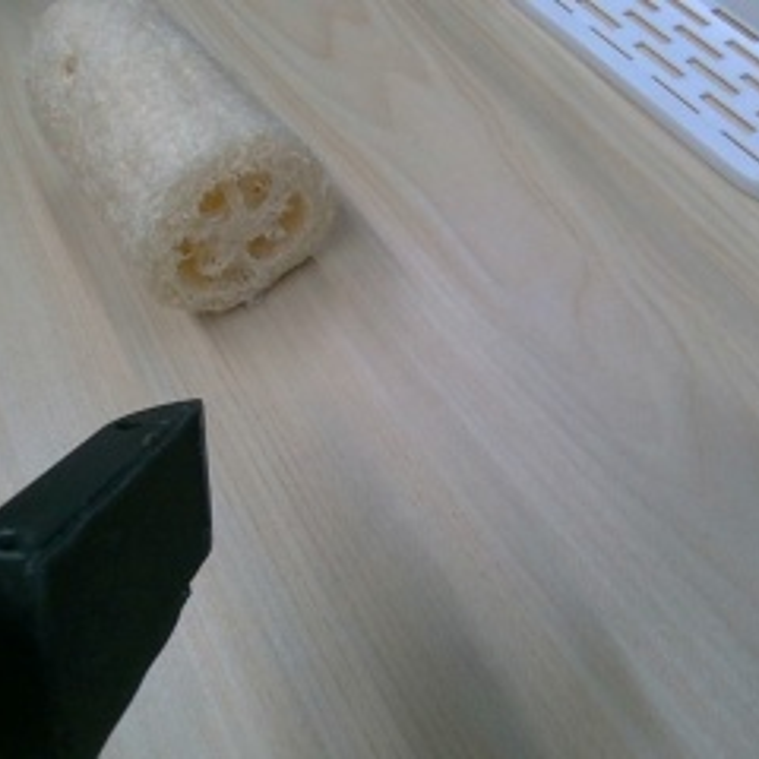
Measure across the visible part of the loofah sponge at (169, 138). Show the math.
Actual span: about 4.1 cm
Endpoints: (92, 197), (236, 89)
Apparent span = sqrt((236 - 92)^2 + (197 - 89)^2) = 180 px
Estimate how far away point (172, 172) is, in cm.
14.0
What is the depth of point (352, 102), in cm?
22.0
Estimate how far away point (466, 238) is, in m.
0.192
